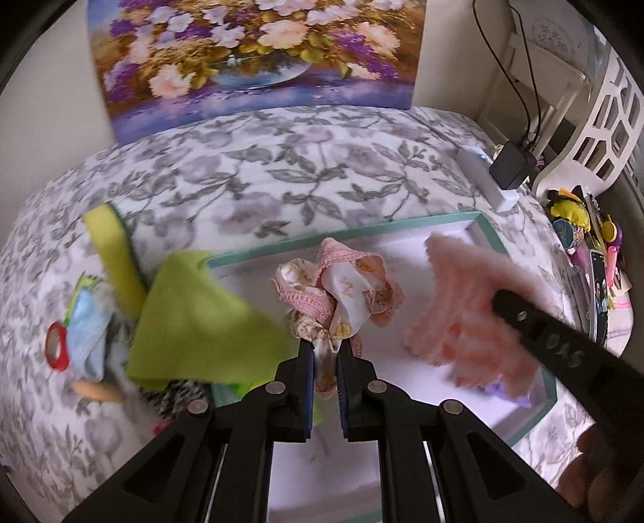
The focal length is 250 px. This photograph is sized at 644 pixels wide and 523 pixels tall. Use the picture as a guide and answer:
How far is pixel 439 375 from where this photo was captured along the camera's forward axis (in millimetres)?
177

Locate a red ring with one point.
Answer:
(56,348)

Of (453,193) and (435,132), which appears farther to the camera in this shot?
(435,132)

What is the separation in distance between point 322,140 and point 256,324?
26.7 cm

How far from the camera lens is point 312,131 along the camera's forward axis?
32.9 centimetres

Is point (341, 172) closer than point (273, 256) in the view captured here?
No

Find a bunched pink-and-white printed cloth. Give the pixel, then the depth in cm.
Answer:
[342,285], 10.9 cm

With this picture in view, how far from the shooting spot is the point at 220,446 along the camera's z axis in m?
0.059

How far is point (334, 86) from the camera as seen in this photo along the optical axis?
35.9 centimetres

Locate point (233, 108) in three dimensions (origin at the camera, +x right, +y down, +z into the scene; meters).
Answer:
(-0.156, -0.274, 0.360)

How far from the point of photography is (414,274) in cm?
22.3

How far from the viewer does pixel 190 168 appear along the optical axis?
0.894 feet

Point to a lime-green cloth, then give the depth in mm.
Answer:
[197,318], 159 mm

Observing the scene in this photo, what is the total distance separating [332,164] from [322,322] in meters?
0.241

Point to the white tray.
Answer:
(347, 237)

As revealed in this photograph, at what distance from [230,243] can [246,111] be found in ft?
0.948

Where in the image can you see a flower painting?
(250, 51)

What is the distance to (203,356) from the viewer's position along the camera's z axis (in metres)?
0.150

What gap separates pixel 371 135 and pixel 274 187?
0.561 feet

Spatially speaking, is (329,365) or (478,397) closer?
(329,365)

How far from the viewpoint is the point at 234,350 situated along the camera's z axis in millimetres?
156

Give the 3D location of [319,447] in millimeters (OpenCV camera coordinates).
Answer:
(-2, 139, 147)

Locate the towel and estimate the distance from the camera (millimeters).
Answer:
[464, 306], 144 millimeters
